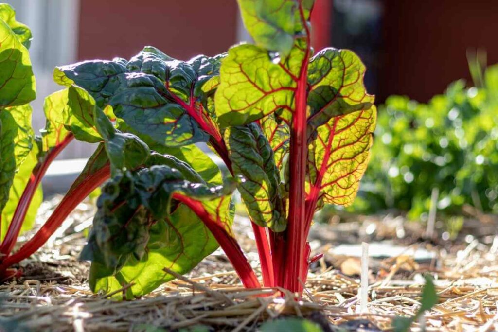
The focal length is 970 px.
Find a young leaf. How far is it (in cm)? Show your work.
Pixel: (256, 175)
Edges: (240, 126), (275, 231)
Size in pixels = sqrt((275 - 240)^2 + (231 - 126)^2) = 111 px
Actual size ≈ 13.3 cm
Distance from the camera = focal length * actual size / size in pixels = 970 * 13.3 / 111 = 116.2 cm
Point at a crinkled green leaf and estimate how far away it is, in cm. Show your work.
Pixel: (151, 92)
Edges: (56, 68), (214, 121)
Size in pixels = sqrt((214 - 56)^2 + (121 - 68)^2) = 167 px
Actual size ≈ 20.6 cm
Distance from the camera = focal length * actual size / size in pixels = 970 * 20.6 / 167 = 119.7 cm
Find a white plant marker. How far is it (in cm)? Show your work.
Pixel: (364, 280)
Edges: (362, 313), (365, 242)
Size in pixels = sqrt((365 - 362)^2 + (313 - 242)^2) = 71 px
Actual size ≈ 8.7 cm
Distance from the camera = focal length * actual size / size in pixels = 970 * 8.7 / 71 = 118.9 cm
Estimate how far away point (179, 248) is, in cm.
121.3
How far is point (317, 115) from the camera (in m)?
1.219
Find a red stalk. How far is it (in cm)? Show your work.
Pixel: (223, 241)
Edges: (179, 193), (259, 287)
Size in pixels = sqrt((259 - 179)^2 + (287 - 193)^2) = 123 px
Actual size ≈ 15.3 cm
Distance from the camera = focal length * actual size / size in pixels = 970 * 15.3 / 123 = 120.7 cm
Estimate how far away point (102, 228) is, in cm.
104.9
